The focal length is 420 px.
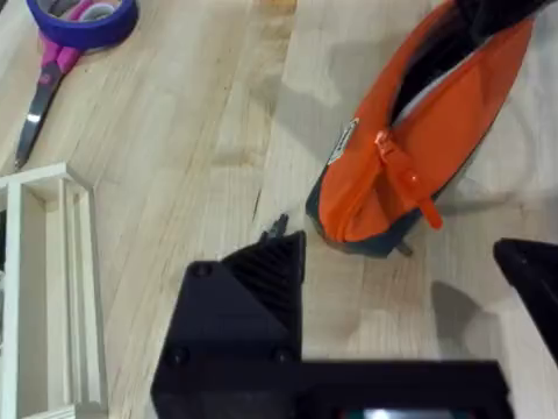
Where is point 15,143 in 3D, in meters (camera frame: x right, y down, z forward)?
(-0.237, -0.059, 0.399)

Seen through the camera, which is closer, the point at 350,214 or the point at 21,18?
the point at 350,214

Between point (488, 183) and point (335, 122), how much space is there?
13.9 centimetres

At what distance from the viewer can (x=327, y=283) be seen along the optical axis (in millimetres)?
316

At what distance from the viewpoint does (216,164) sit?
36.9cm

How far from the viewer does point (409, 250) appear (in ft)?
1.051

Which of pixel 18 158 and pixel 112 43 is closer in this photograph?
pixel 18 158

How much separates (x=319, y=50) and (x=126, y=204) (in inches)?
9.10

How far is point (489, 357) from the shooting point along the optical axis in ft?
0.925

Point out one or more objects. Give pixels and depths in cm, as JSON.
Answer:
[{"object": "purple tape roll", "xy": [83, 18], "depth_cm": 44.7}]

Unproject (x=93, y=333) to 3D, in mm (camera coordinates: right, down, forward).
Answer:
(-131, 88, 309)

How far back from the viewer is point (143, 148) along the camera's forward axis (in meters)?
0.384

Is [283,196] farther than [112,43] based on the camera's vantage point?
No

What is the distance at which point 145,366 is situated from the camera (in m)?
0.304

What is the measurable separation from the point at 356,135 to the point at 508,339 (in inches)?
6.98

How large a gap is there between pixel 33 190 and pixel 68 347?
124 mm

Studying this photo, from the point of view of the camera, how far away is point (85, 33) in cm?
41.5

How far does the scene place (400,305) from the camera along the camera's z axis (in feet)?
0.996
